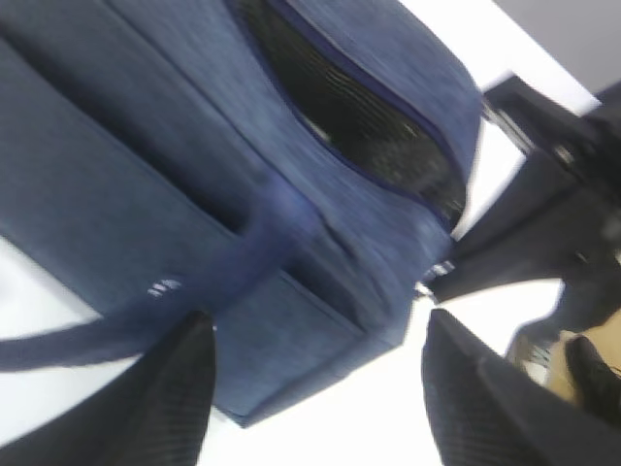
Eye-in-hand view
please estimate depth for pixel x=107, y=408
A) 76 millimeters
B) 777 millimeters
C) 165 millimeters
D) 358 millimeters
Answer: A)
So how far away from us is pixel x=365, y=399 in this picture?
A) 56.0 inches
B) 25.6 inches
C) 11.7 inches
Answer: C)
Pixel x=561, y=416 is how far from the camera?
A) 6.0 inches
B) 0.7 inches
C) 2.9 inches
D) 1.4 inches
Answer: C)
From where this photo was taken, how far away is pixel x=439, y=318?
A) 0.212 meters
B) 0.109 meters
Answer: B)
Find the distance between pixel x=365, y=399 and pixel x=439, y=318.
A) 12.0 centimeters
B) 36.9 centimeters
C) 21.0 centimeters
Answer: C)
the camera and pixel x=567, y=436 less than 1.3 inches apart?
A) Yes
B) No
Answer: B)
